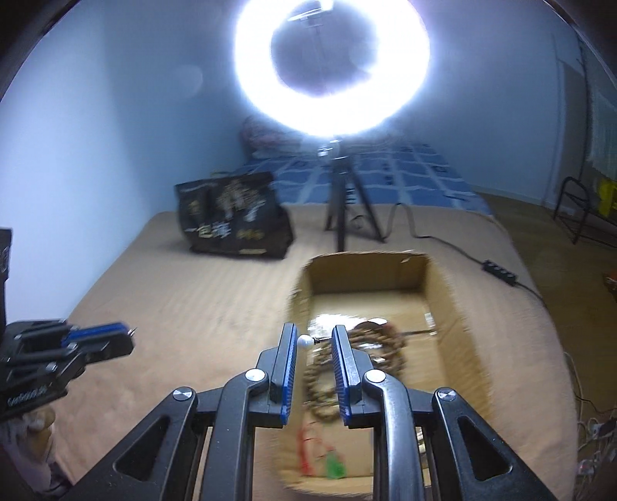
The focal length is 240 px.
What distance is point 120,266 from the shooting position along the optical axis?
47.2 centimetres

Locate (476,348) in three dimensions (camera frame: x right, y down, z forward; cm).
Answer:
(15.6, 7.5, 17.4)

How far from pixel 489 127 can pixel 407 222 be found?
1.431m

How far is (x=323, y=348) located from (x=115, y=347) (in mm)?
204

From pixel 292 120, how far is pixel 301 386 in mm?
344

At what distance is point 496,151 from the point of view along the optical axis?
44.48 inches

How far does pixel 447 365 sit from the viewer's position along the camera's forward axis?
0.699ft

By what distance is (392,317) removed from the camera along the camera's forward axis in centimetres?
28.6

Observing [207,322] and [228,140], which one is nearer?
[207,322]

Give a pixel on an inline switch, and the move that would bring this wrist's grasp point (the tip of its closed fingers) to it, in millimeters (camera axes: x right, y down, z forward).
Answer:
(499, 272), offset (319, -30, 179)

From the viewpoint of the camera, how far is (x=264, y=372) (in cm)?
7.9

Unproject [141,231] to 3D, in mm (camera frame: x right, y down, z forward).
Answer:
(-526, -115, 594)

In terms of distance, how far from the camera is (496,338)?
234 mm

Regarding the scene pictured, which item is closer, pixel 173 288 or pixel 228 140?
pixel 173 288

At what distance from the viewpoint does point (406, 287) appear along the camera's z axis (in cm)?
31.7

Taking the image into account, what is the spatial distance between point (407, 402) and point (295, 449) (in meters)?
0.160

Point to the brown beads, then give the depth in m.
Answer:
(382, 347), 0.226 m

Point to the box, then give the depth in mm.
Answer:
[440,293], 254 mm

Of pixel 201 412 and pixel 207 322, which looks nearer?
pixel 201 412

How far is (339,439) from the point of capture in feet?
0.592
